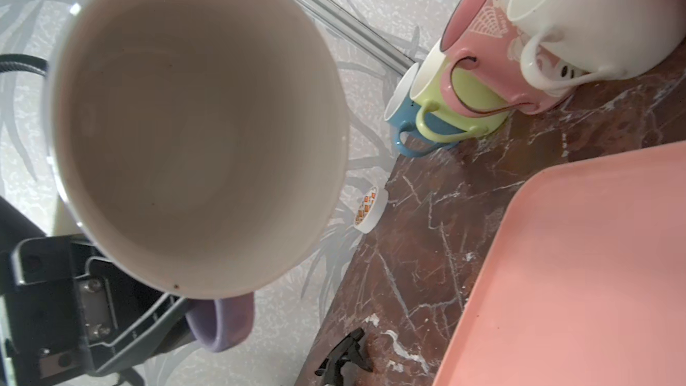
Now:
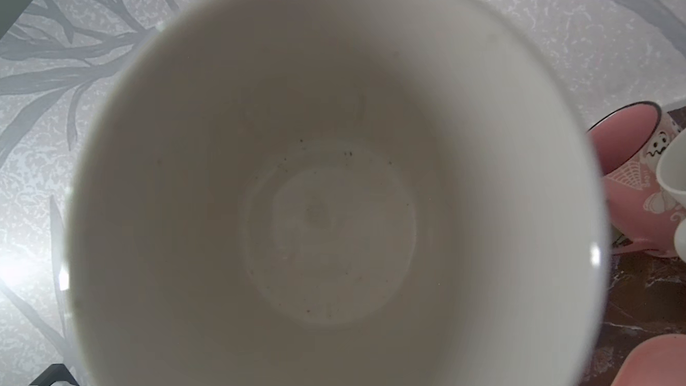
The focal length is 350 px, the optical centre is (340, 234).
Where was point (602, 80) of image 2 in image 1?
out of view
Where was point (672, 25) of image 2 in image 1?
out of view
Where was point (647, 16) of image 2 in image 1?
out of view
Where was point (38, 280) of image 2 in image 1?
out of view
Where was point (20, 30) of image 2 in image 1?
out of view
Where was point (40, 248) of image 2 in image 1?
out of view
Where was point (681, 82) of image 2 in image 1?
out of view
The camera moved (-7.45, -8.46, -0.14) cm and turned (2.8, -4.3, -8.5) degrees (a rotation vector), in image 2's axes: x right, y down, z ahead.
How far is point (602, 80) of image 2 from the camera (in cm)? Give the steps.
Match in image 1: out of view, so can't triangulate
Depth by eye ≈ 52.0 cm
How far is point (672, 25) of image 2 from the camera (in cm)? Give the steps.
Match in image 1: out of view, so can't triangulate
Depth by eye ≈ 40.9 cm
